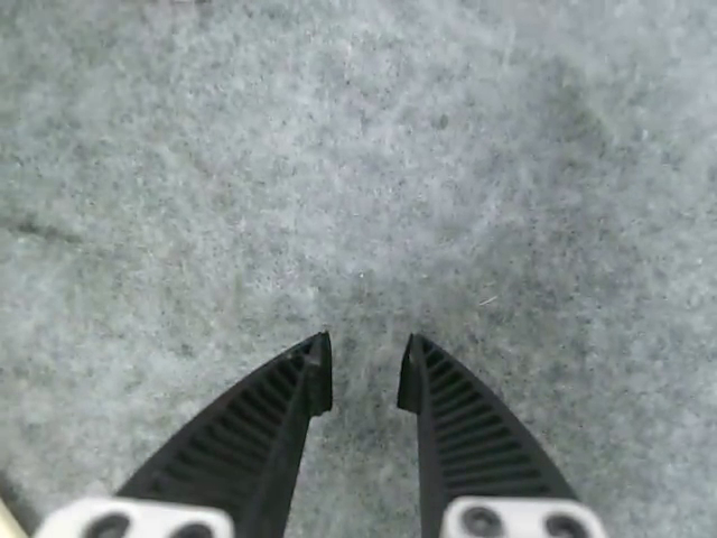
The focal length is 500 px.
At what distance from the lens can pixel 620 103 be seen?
15.7 centimetres

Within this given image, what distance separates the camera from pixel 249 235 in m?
0.143

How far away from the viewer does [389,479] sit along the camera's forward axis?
0.136m

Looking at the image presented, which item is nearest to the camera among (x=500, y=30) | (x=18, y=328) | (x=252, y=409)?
(x=252, y=409)

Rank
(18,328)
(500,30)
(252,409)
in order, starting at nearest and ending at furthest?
(252,409), (18,328), (500,30)

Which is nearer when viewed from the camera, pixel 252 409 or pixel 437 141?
pixel 252 409

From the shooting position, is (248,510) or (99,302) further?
(99,302)

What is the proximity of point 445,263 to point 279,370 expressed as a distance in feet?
0.196

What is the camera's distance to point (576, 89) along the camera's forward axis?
6.16 inches

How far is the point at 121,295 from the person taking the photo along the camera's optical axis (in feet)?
0.450

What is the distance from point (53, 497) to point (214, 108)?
0.369 ft

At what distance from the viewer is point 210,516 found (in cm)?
7.2

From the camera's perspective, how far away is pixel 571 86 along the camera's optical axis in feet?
0.514

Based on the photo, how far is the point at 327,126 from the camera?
0.149 m

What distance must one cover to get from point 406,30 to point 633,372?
0.122 meters

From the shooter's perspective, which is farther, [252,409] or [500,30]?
[500,30]

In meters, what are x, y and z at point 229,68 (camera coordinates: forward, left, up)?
(0.148, 0.041, 0.059)

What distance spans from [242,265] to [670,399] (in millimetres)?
129

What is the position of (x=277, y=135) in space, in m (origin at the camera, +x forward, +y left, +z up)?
(0.147, 0.027, 0.039)

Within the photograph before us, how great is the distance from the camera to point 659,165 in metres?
0.156

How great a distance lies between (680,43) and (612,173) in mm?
51

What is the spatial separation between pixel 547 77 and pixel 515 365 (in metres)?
0.088

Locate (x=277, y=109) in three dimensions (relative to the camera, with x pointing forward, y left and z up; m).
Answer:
(0.148, 0.027, 0.047)
